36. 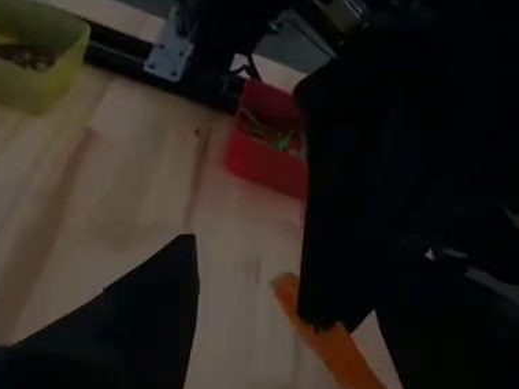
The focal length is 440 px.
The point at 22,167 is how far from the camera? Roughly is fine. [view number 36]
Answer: 45cm
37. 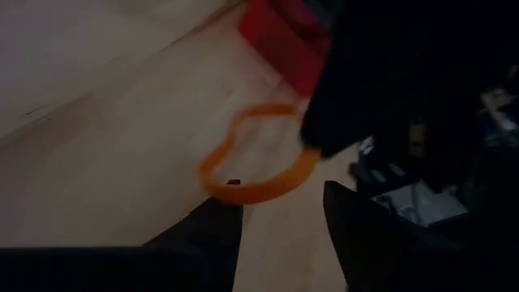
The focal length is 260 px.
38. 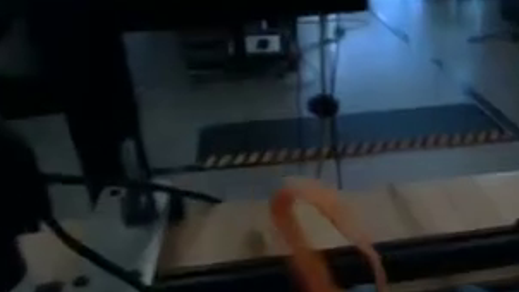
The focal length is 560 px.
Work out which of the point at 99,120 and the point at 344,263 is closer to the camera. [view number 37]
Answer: the point at 344,263
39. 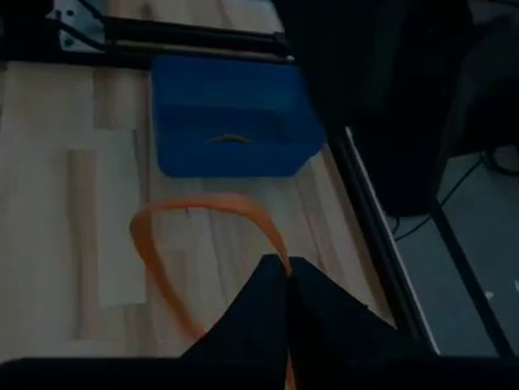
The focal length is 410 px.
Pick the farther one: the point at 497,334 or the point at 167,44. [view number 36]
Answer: the point at 167,44
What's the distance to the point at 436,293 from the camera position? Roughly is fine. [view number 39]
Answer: 151cm
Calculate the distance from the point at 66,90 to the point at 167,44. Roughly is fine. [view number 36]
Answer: 17cm
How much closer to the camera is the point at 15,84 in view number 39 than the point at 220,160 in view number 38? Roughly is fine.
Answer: 185cm
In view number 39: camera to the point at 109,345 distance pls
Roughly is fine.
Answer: 34cm
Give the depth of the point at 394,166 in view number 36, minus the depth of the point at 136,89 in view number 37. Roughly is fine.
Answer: -14cm
